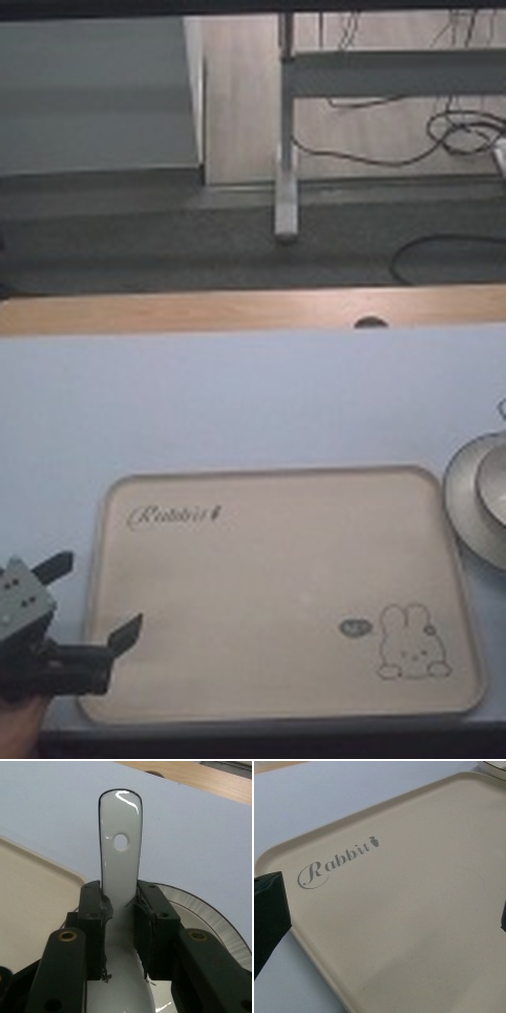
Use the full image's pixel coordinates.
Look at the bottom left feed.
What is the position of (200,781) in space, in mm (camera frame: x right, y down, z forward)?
(127, -181, 408)

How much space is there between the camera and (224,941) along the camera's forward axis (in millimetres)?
217

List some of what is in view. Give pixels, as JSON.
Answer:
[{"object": "white ceramic spoon", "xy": [119, 844]}]

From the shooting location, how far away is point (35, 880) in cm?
25.9

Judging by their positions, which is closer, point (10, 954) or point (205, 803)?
point (10, 954)

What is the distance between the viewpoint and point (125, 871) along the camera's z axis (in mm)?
93

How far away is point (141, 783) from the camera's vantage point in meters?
0.365

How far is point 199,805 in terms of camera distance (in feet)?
1.148

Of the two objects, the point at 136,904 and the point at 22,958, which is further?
the point at 22,958

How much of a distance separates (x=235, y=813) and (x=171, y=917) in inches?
12.87

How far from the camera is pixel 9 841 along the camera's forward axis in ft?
0.895

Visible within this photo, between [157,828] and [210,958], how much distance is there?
27.6 centimetres

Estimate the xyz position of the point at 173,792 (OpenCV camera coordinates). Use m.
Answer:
(0.072, -0.144, 0.359)

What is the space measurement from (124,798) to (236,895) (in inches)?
9.38

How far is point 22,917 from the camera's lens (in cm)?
23.6

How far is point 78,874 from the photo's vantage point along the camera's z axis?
0.848 feet

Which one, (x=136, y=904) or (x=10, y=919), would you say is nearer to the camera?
(x=136, y=904)

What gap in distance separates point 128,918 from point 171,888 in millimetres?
145
